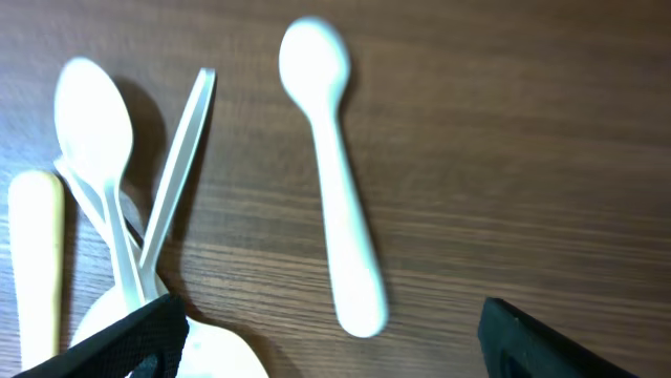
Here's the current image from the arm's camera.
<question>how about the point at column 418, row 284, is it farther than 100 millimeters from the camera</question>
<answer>yes</answer>
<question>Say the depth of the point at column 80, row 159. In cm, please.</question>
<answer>16.6 centimeters</answer>
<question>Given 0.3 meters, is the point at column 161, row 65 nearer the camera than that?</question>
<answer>yes</answer>
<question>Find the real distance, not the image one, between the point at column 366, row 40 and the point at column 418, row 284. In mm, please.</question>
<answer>130 millimeters</answer>
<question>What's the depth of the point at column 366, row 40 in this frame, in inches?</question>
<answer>7.3 inches</answer>
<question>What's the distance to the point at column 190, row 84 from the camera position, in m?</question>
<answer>0.177 meters</answer>
